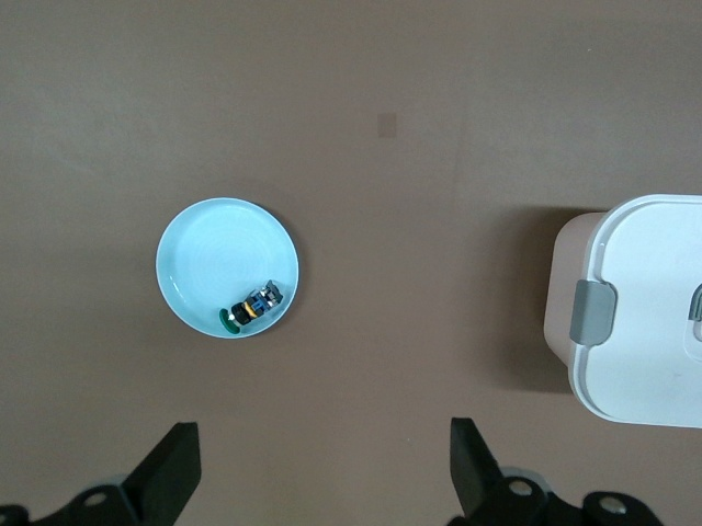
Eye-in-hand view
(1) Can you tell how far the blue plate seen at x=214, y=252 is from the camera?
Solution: Roughly 56.2 centimeters.
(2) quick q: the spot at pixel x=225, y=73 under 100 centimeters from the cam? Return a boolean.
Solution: True
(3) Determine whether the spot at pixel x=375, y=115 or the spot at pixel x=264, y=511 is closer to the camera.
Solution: The spot at pixel x=375, y=115 is nearer.
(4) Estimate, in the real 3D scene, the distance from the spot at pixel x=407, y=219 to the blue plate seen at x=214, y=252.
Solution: Looks like 25.8 centimeters.
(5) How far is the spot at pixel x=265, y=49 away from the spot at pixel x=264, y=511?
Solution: 64.3 centimeters or so.
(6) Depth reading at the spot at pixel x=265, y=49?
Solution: I'd say 52.0 centimeters.
